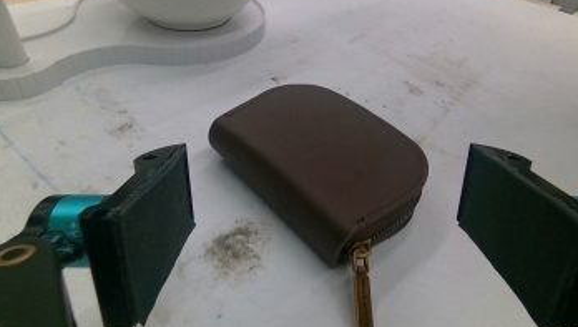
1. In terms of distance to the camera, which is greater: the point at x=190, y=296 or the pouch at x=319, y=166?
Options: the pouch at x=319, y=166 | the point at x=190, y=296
the pouch at x=319, y=166
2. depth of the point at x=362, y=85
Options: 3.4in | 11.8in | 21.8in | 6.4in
11.8in
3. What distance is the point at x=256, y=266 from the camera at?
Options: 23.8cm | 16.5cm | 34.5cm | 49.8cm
16.5cm
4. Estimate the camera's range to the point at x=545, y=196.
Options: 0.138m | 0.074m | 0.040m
0.074m
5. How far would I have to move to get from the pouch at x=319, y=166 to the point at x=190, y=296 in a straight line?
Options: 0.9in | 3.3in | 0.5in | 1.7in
3.3in
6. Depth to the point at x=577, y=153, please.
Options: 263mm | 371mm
263mm
